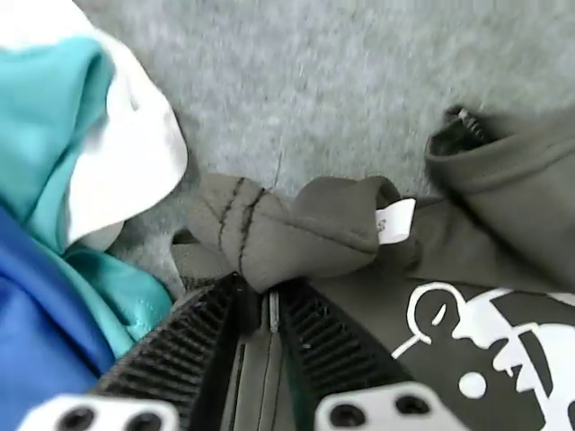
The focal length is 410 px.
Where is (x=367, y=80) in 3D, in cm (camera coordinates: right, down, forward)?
(3.8, -5.5, 17.5)

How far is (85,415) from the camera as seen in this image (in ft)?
0.234

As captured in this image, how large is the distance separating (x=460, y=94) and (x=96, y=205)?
15.4 cm

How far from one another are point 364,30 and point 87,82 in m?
0.113

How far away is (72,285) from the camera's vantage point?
0.146 metres

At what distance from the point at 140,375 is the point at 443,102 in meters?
0.156

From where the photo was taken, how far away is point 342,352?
0.299 feet

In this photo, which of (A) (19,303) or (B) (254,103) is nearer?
(A) (19,303)

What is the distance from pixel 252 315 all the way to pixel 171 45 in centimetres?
12.0

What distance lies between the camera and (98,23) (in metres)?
0.174

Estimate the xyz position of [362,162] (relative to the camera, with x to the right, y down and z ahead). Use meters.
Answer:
(0.037, -0.020, 0.176)

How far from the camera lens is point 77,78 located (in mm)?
144

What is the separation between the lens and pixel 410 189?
6.91 inches

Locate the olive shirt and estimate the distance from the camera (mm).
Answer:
[485, 297], 159 mm

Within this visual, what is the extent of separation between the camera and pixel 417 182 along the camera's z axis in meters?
0.175

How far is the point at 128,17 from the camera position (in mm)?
174

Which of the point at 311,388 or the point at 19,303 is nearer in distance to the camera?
the point at 311,388
